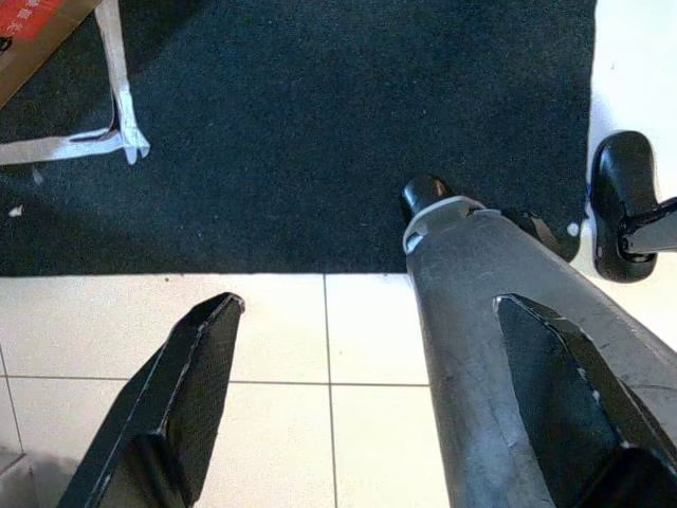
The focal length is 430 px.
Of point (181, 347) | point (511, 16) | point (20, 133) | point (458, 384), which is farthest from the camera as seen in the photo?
point (20, 133)

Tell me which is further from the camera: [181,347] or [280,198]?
[280,198]

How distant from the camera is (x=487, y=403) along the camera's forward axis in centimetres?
11.1

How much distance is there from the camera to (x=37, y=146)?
0.64 meters

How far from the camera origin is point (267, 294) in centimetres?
64.6

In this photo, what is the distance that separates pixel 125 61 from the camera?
595 millimetres

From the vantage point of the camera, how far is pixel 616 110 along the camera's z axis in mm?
545

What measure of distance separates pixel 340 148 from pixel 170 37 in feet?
0.90

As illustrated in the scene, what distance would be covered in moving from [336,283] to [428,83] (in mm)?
300

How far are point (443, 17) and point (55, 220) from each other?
24.93 inches

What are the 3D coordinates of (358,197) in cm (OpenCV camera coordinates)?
(2.3, -7.4, 60.0)

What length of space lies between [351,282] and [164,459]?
1.842 feet

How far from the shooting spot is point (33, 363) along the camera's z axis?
28.75 inches

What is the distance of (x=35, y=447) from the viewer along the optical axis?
0.76 metres

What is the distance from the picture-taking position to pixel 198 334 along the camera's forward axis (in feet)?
0.28

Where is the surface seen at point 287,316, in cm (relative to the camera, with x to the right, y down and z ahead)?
(-8.2, 10.1, 65.0)

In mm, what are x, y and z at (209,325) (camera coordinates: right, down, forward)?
(-27, 16, 89)

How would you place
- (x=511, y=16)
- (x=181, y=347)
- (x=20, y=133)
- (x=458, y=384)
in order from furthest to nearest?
(x=20, y=133) → (x=511, y=16) → (x=458, y=384) → (x=181, y=347)

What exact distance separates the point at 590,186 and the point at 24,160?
812mm

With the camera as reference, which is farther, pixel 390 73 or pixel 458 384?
pixel 390 73

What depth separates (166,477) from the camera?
0.07 metres

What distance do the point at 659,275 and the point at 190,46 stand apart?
712 millimetres
